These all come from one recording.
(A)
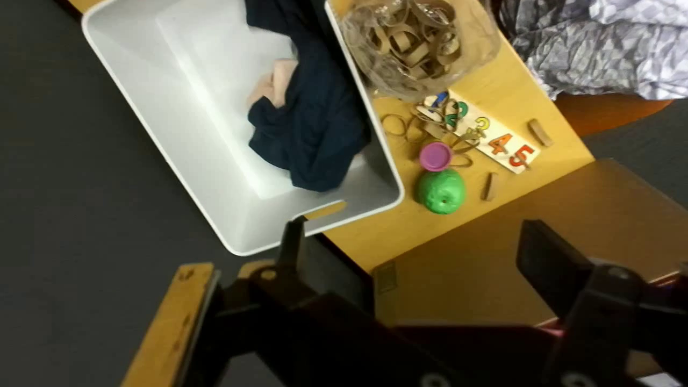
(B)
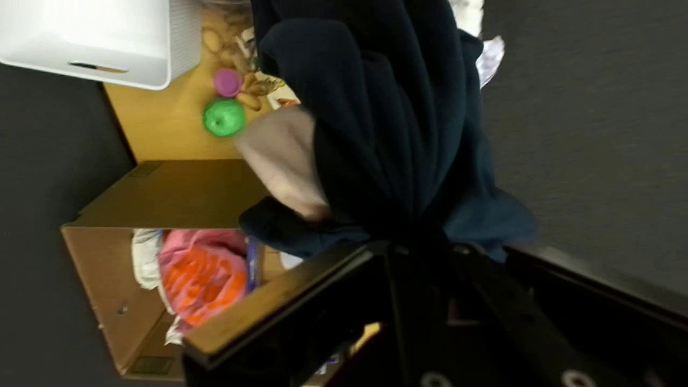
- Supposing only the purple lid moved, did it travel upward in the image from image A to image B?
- yes
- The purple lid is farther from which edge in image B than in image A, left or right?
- right
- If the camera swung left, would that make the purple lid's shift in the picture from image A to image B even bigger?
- no
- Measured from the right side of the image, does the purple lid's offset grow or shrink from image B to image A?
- shrink
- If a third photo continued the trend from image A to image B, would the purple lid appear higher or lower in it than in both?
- higher
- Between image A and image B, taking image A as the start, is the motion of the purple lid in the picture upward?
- yes
